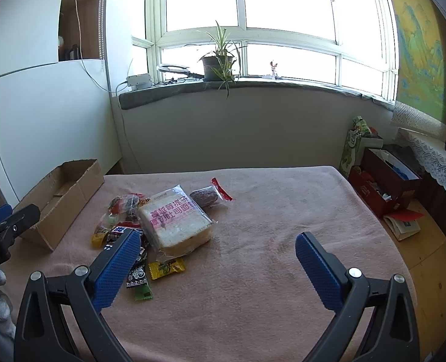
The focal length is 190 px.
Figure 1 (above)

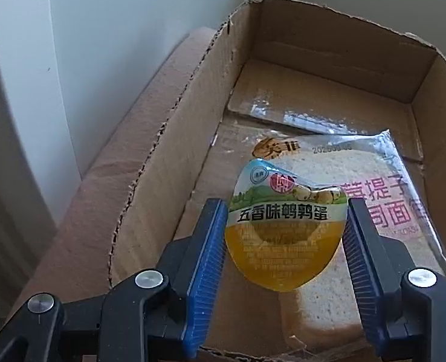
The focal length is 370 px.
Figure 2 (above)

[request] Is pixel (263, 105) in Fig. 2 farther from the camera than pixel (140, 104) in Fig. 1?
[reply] No.
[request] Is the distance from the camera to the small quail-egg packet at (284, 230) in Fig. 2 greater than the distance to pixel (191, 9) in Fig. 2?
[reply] No.
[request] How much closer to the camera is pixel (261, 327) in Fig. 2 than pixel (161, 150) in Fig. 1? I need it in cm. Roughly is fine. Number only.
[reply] 67
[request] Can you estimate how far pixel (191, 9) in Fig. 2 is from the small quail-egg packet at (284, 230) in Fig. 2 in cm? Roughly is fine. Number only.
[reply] 28
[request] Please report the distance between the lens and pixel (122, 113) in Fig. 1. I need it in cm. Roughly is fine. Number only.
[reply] 74
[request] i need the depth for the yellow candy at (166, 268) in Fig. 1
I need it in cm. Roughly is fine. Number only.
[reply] 22
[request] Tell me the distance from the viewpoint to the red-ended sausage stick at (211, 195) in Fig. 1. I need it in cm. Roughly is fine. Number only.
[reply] 32
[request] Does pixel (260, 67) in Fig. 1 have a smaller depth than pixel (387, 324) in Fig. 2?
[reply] No.
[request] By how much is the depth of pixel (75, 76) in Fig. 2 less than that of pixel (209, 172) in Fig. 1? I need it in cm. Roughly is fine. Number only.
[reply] 26
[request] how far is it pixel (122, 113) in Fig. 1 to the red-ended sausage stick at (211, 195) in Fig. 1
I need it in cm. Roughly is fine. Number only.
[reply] 70
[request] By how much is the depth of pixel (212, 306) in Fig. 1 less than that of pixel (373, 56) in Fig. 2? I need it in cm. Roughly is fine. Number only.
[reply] 10
